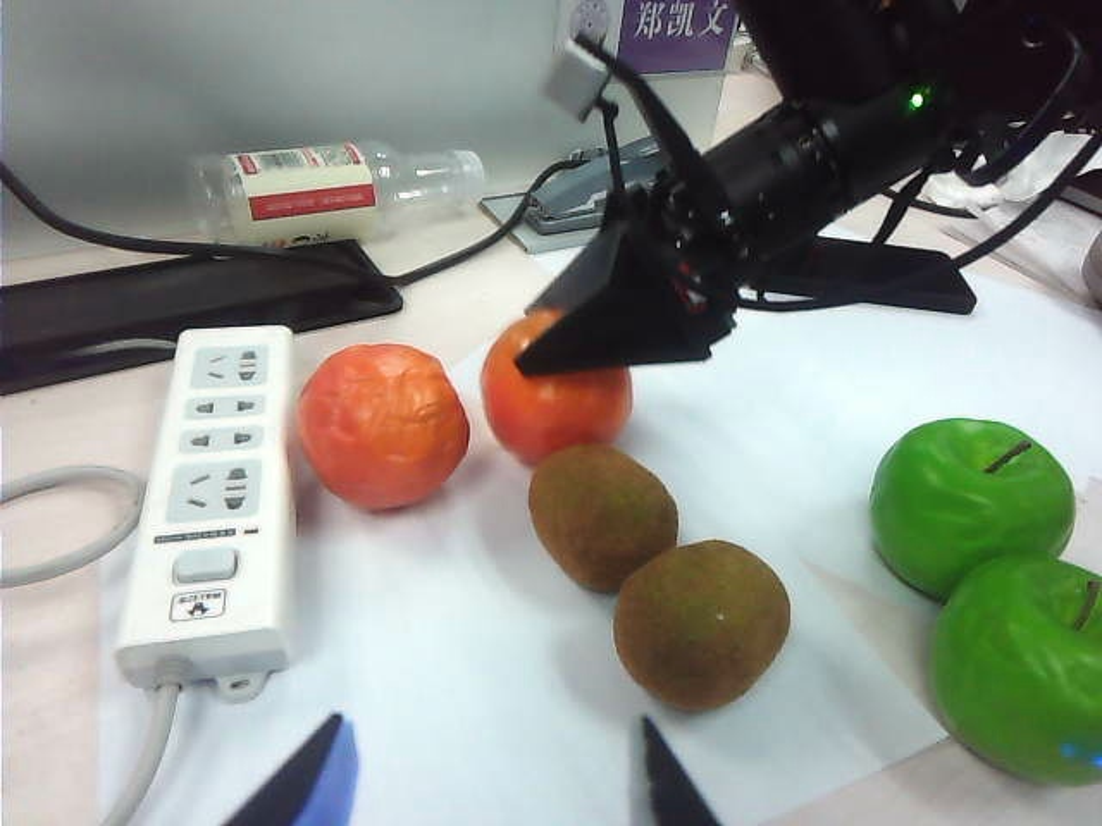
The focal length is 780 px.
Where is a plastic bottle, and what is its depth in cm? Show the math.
Position in the image: (297, 197)
Endpoints: (196, 206), (482, 176)
Size in pixels = sqrt((482 - 196)^2 + (206 - 176)^2) = 288 px
Physical size: about 19.9 cm
Distance = focal length * physical size / size in pixels = 780 * 19.9 / 288 = 53.9 cm
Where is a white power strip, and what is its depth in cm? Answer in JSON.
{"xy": [209, 592], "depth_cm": 28.3}
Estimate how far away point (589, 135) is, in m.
0.673
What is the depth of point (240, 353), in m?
0.393
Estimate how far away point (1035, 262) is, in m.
0.631
